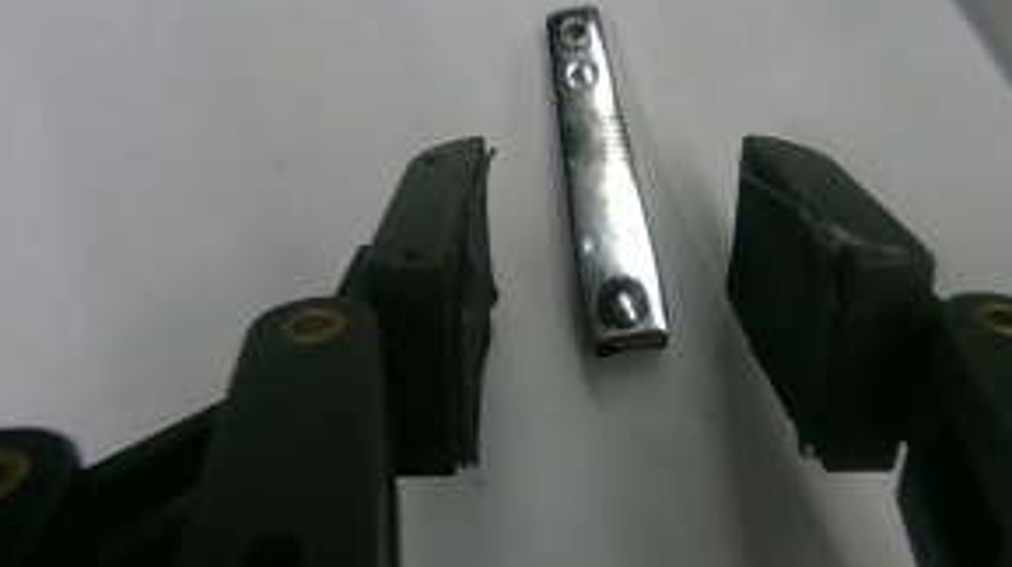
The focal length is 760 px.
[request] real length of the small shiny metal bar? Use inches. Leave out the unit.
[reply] 2.2
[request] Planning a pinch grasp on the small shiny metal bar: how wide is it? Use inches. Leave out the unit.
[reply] 0.4
